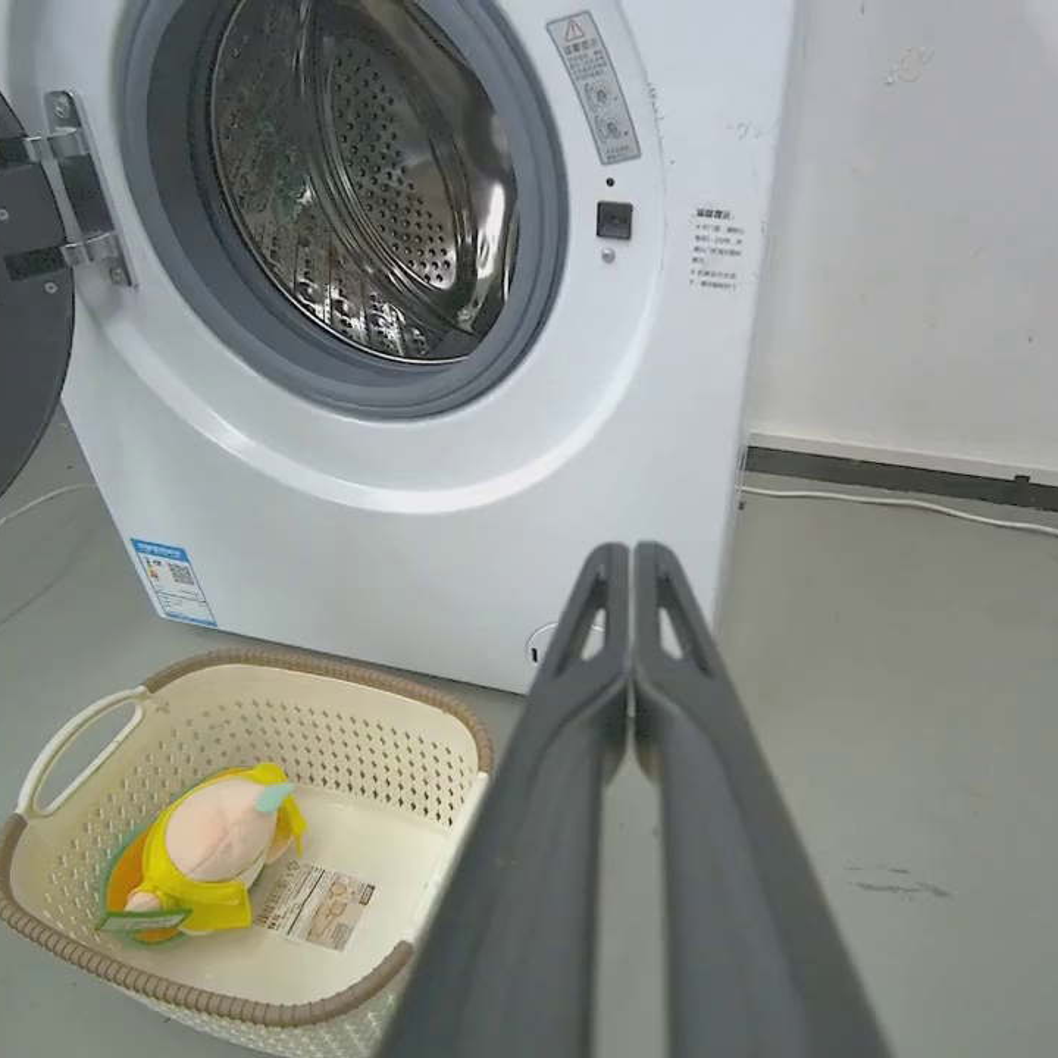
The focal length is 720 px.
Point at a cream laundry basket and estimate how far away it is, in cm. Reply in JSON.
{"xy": [378, 744], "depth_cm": 60.0}
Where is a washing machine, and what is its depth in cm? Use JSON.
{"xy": [247, 210], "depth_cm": 60.4}
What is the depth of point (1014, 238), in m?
0.85
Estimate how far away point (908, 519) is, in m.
1.02
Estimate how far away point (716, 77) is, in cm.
38.0
